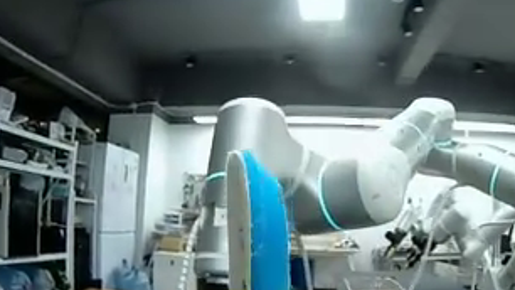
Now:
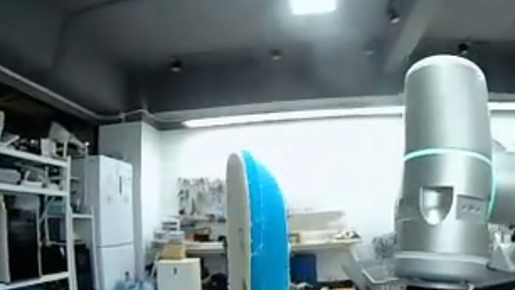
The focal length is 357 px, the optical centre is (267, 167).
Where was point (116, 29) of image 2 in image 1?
[133, 21]
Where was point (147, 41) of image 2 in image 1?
[163, 35]
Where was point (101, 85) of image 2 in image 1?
[115, 74]
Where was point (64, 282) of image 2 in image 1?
[61, 263]
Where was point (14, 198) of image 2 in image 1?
[19, 176]
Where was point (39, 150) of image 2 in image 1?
[47, 133]
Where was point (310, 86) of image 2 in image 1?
[322, 93]
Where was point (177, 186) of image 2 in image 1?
[182, 180]
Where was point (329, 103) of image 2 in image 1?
[338, 111]
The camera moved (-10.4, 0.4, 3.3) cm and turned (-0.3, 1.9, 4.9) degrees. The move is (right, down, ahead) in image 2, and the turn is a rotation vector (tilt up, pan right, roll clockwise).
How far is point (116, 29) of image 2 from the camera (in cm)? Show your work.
Same point in image 1: (133, 21)
Lens distortion: too large to triangulate
Depth ≈ 384.1 cm
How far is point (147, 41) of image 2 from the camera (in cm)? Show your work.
Same point in image 1: (163, 35)
Lens distortion: too large to triangulate
Depth ≈ 420.5 cm
